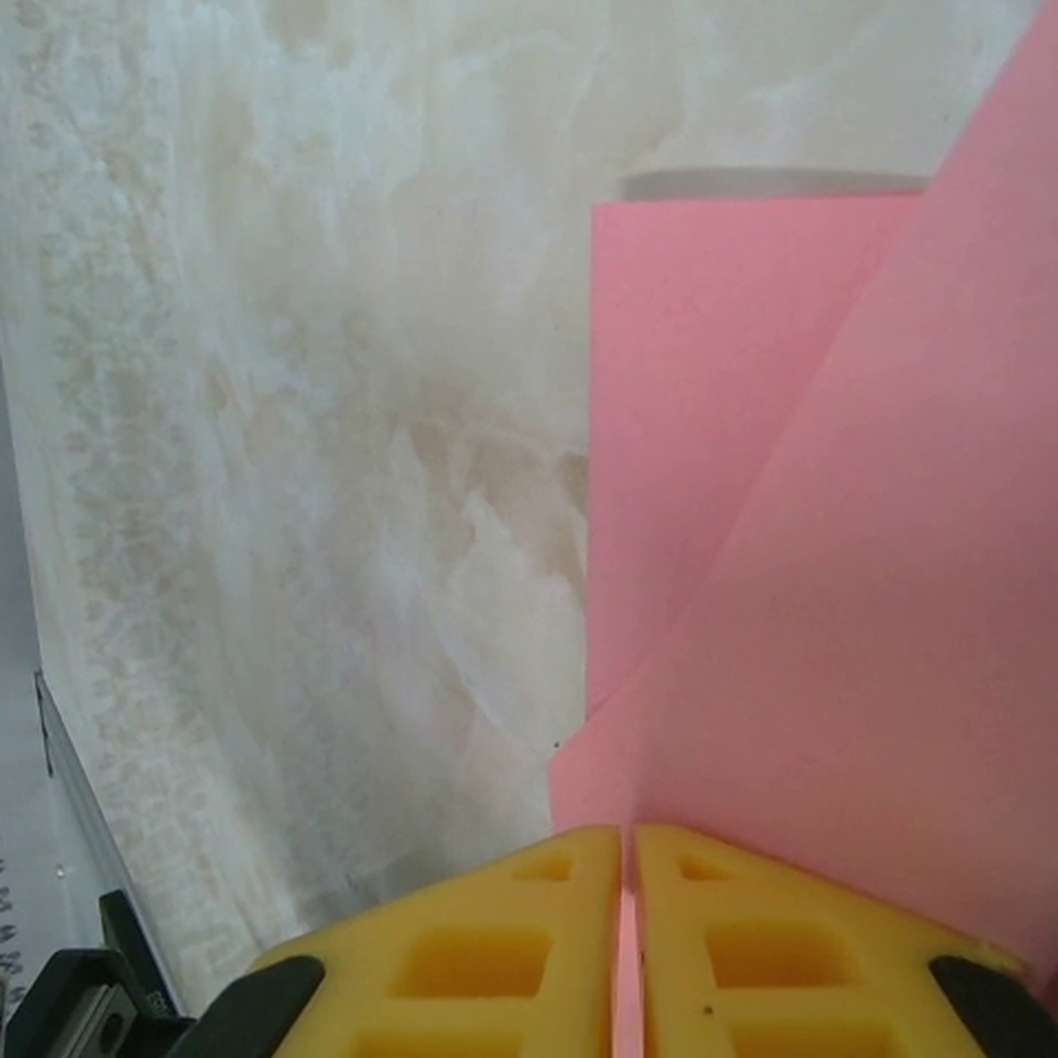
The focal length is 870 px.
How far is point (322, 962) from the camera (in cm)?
6.3
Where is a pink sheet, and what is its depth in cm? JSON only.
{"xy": [1030, 534], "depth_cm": 5.8}
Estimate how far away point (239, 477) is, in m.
0.186
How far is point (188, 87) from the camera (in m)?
0.175
